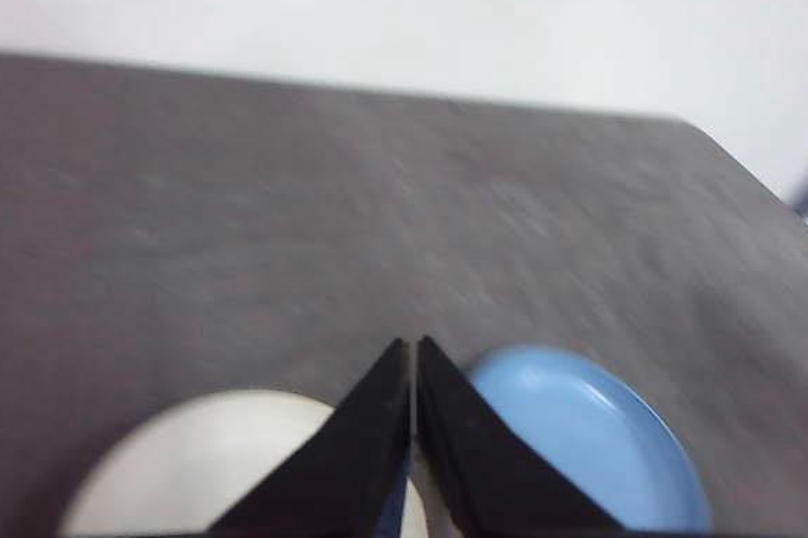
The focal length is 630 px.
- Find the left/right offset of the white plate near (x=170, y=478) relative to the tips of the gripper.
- Around 14.6 centimetres to the left.
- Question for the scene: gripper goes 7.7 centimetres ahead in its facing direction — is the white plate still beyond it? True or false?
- true
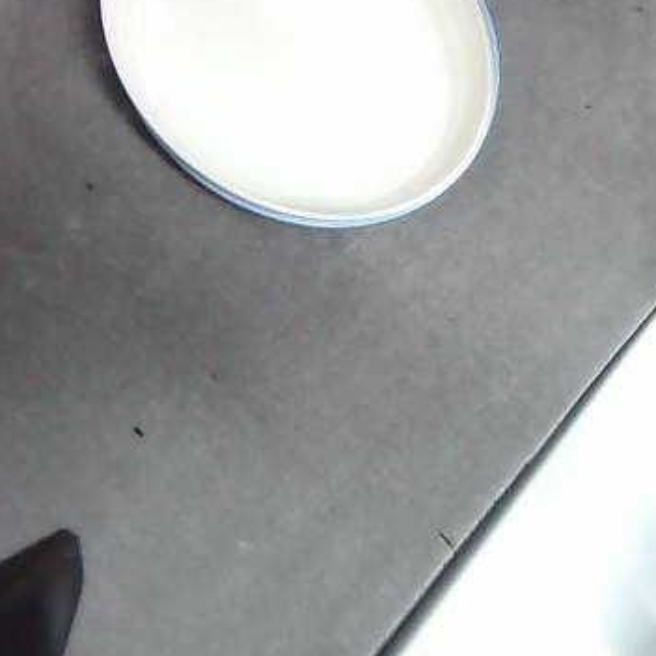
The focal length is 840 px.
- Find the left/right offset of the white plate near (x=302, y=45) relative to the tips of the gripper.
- Around 5.2 centimetres to the left.
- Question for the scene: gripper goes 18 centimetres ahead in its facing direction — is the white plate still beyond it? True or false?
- true
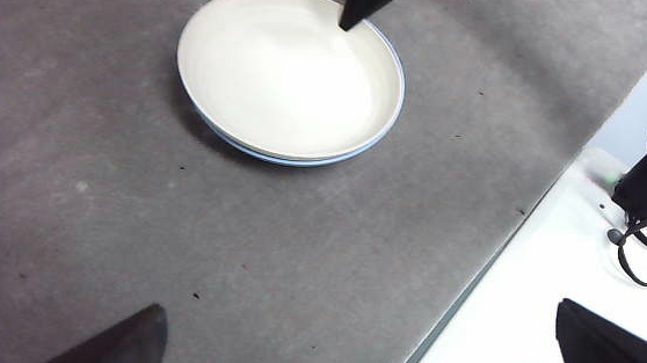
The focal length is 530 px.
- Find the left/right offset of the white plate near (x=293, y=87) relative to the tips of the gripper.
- Around 7.1 centimetres to the left.
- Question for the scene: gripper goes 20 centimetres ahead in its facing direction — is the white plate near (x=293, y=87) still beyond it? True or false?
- true
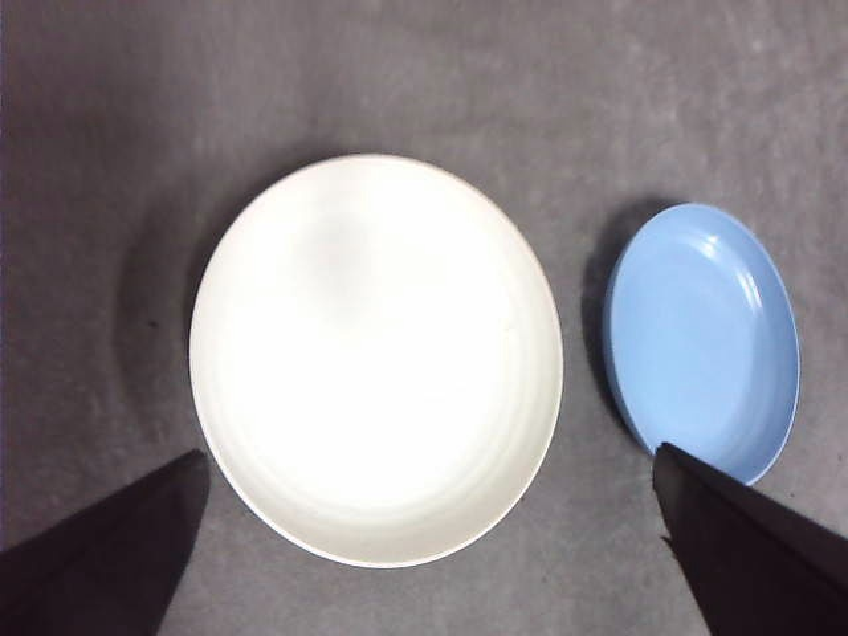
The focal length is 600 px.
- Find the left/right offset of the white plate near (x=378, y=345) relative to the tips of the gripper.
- Around 3.1 centimetres to the left.
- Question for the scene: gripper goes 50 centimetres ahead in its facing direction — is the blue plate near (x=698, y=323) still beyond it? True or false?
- false
